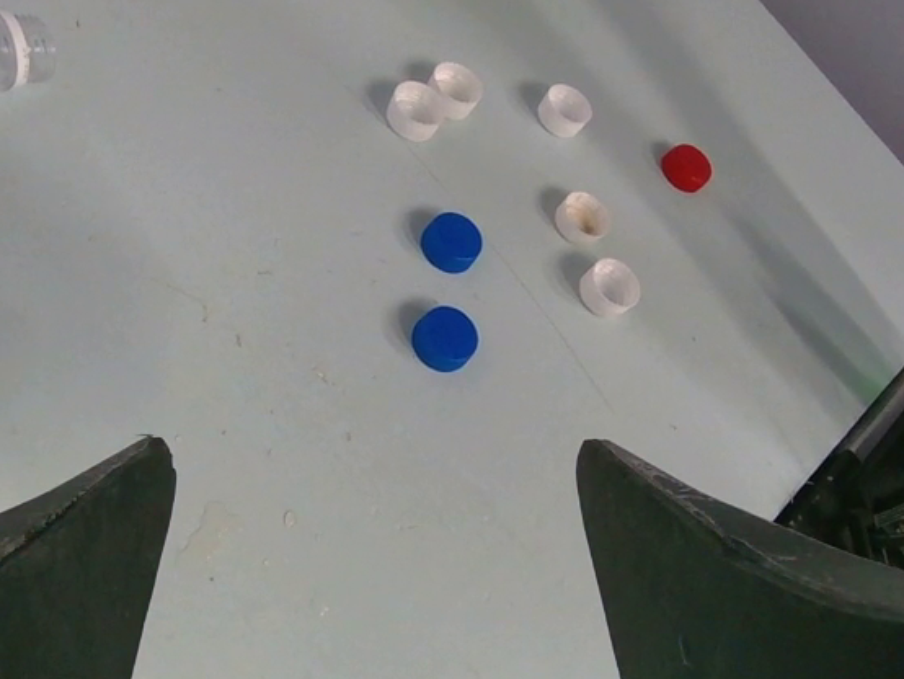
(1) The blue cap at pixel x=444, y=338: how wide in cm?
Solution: 3
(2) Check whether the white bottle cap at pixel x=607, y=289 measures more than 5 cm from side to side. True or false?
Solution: False.
